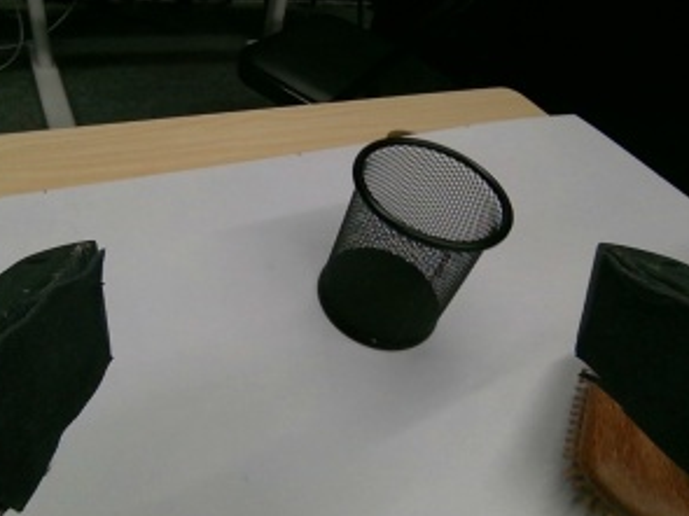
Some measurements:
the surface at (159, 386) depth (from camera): 0.261 m.
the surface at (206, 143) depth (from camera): 0.446 m.
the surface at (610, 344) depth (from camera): 0.089 m.
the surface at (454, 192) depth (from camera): 0.317 m.
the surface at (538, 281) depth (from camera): 0.405 m.
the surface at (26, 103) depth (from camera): 1.390 m.
